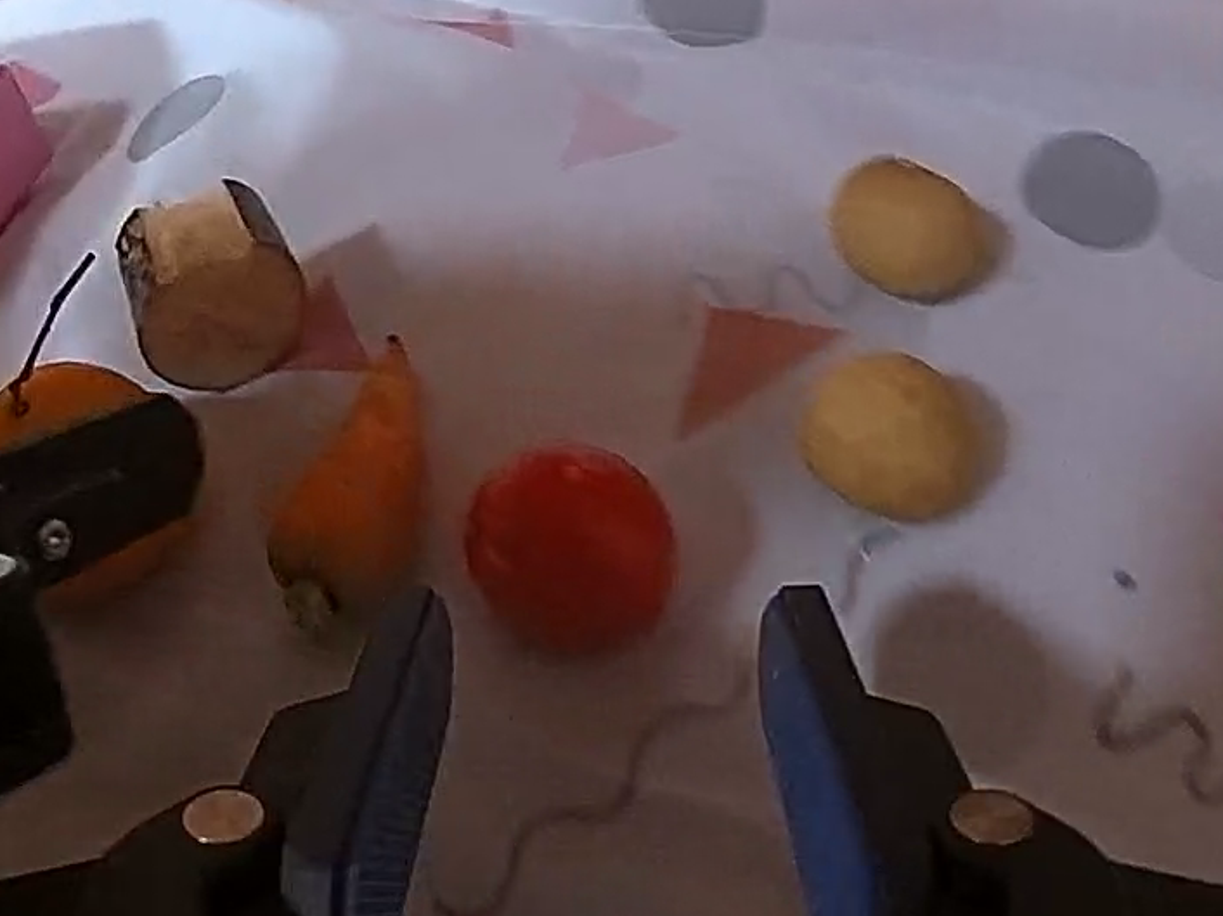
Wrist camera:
Operator: Can you estimate how wide the tomato seen at x=570, y=546 actually is?
Robot: 0.030m
Operator: Let me know the depth of the tomato seen at x=570, y=546.
Robot: 0.144m
